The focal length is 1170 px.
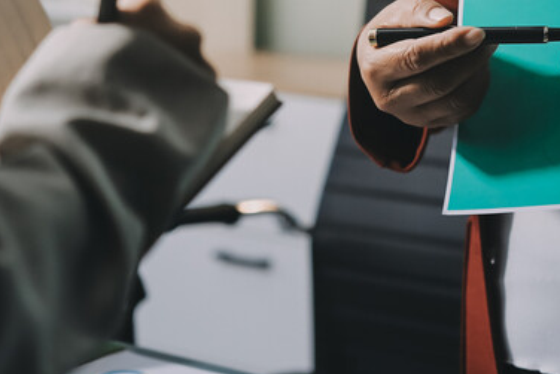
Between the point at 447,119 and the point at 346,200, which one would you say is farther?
the point at 346,200

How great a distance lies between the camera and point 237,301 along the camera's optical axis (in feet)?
9.17

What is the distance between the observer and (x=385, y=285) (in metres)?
1.98

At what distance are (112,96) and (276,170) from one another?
2.27 metres

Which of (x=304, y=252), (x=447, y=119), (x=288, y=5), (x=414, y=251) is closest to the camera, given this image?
(x=447, y=119)

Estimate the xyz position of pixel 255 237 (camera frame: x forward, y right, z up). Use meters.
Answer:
(2.78, -0.06, -0.12)

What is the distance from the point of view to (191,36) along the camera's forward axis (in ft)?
1.82

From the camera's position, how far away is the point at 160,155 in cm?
50

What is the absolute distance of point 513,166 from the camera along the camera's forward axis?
3.63 feet

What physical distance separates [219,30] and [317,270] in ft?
4.49

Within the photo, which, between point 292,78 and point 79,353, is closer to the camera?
point 79,353

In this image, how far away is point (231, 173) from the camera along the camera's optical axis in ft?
9.27

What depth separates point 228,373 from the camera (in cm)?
127

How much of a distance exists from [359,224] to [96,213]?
155 cm

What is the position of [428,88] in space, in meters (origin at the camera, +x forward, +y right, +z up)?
(1.10, 0.14, 0.09)

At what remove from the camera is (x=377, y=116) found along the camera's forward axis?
132 centimetres

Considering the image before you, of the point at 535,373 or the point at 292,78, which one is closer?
the point at 535,373

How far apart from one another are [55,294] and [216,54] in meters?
2.86

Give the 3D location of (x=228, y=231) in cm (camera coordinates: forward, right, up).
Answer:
(281, -12, -11)

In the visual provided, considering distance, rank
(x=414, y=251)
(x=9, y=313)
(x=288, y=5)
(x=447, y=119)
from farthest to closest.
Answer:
1. (x=288, y=5)
2. (x=414, y=251)
3. (x=447, y=119)
4. (x=9, y=313)

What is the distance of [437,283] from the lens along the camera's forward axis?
1.93 m

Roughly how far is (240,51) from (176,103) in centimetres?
284

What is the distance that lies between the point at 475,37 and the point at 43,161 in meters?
0.64
